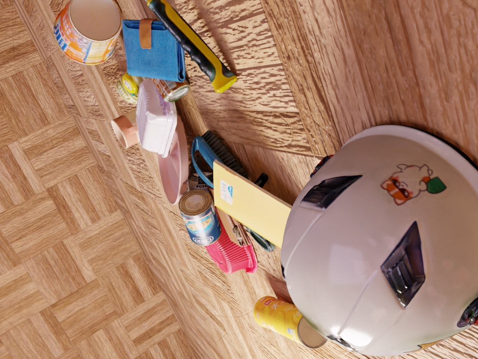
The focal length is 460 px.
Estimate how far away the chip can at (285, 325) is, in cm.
95.1
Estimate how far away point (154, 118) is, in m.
0.955
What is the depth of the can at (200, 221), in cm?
99.8
